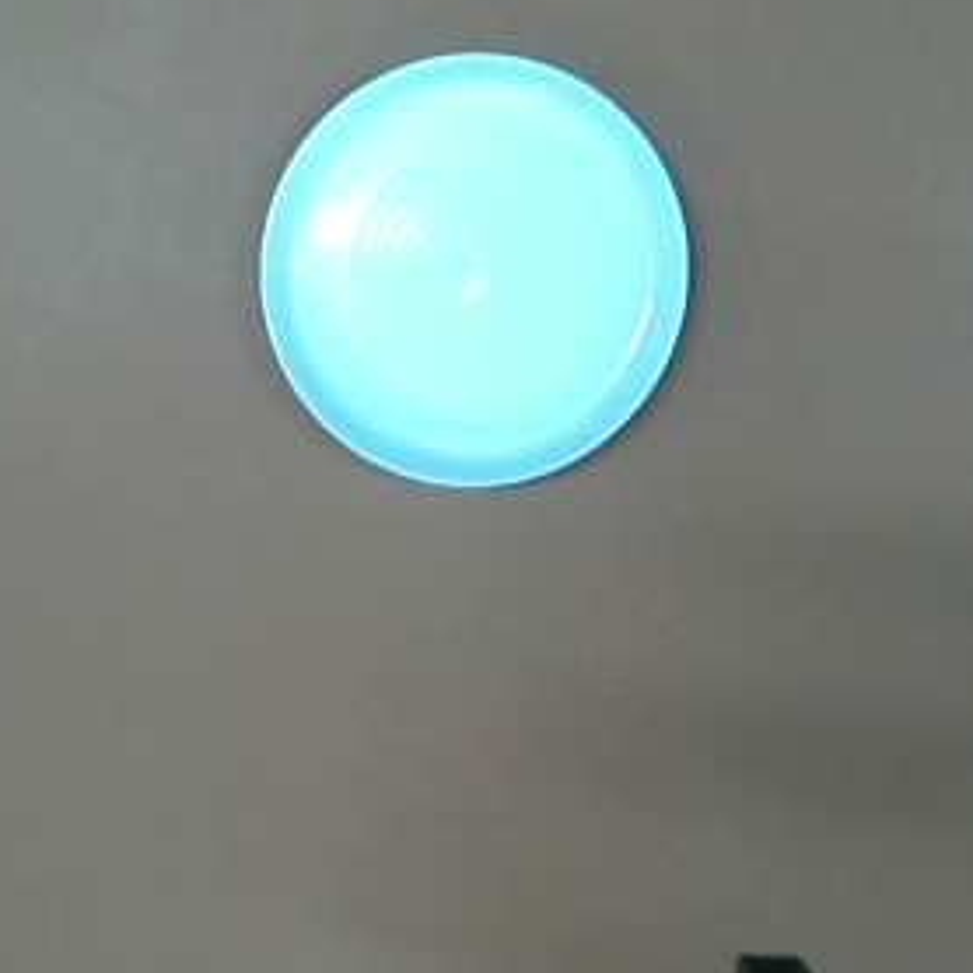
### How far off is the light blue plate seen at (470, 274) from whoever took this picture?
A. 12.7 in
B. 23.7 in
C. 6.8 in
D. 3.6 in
B.

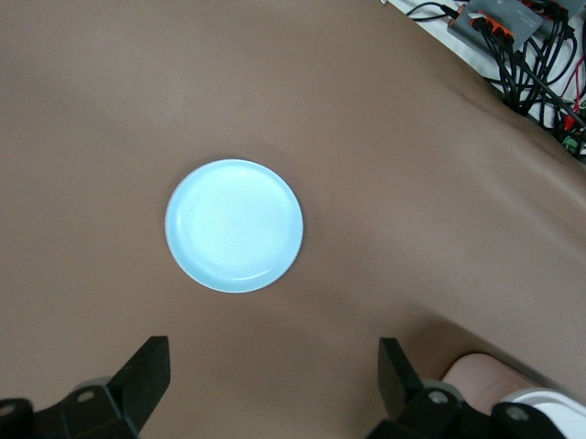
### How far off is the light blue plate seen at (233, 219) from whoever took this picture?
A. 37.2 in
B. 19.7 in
B.

